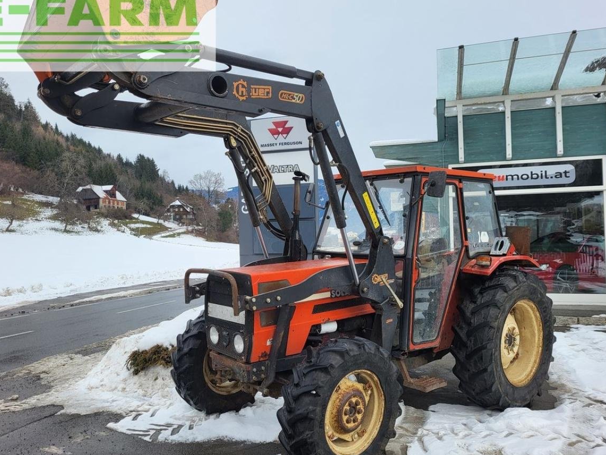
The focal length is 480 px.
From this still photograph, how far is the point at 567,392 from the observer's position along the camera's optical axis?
15.8 feet

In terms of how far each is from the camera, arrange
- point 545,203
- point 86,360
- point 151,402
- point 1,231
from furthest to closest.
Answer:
point 1,231, point 545,203, point 86,360, point 151,402

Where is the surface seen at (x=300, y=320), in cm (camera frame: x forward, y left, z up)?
(365, 2, -72)

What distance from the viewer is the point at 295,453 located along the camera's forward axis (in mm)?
2980

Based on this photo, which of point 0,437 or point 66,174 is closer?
point 0,437

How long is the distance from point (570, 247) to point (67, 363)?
8969 mm

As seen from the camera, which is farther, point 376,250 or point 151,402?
point 151,402

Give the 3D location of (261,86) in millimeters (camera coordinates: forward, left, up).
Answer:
(3404, 297, 1002)

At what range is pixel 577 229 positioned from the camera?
30.0 feet

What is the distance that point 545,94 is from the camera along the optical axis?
9082 mm

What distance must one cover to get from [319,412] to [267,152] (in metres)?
5.75

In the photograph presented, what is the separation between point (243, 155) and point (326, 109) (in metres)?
0.83

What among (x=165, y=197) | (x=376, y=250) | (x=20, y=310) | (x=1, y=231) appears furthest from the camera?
(x=165, y=197)

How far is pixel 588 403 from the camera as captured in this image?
14.6ft

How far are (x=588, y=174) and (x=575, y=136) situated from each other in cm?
76

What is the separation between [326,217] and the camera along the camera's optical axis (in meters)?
4.69

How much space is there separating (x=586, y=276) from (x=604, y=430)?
240 inches

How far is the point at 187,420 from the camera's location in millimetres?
4195

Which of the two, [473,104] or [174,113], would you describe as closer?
[174,113]

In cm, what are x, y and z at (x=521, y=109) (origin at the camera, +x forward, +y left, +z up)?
(929, -421, 227)

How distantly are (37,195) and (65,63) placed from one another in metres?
56.8

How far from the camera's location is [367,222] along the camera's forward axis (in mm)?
3834

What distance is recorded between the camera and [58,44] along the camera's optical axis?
2783mm
